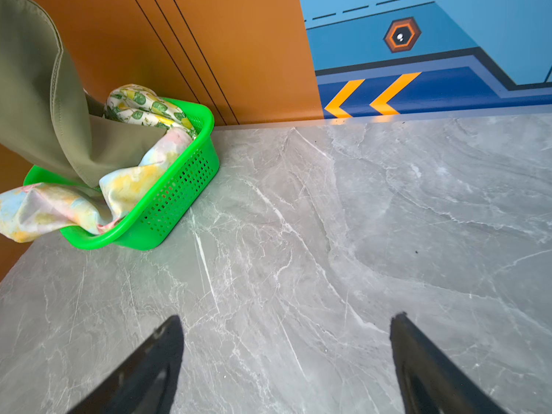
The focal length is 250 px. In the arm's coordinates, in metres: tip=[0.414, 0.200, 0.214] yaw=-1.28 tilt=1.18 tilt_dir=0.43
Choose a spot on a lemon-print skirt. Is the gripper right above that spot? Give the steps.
Lemon-print skirt: at (144, 106)
Where the gripper would land: (346, 374)
Error right in the image ~ -0.265 m
Error up in the image ~ 0.342 m
Image right, in the arm's axes = (cos(yaw), sin(yaw)) = (cos(-1.28), sin(-1.28)) = (0.287, -0.958)
Image up, in the arm's axes = (-sin(yaw), cos(yaw)) = (0.958, 0.287)
Move = error right * image right + error up * image up = -0.265 * (0.287, -0.958) + 0.342 * (0.958, 0.287) = (0.252, 0.352) m
New position = tip + move = (0.414, 0.200) + (0.252, 0.352) = (0.666, 0.552) m
Length of the move = sqrt(0.252**2 + 0.352**2) = 0.433 m
Lined up (within 0.02 m)? 0.433 >= 0.02, so no
